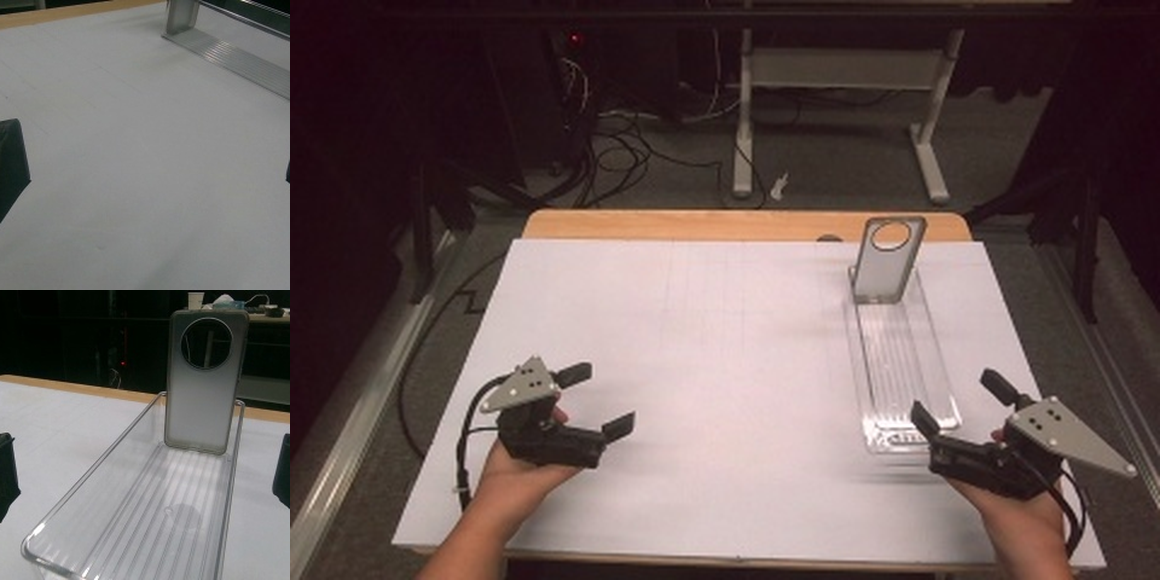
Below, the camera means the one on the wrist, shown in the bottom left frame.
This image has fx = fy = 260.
Need to know how long the case @ <202, 411> is before moving on. Measure in millimetres. Number only.

167

Could you figure out which of the case @ <202, 411> and the tray @ <109, 453> is farther away?

case

how wide the case @ <202, 411> is? Measure in millimetres. Number only.

81

If I drew a straight line from the tray @ <109, 453> to the case @ <202, 411>, how long would it be? Measure in millimetres. Number only.

156

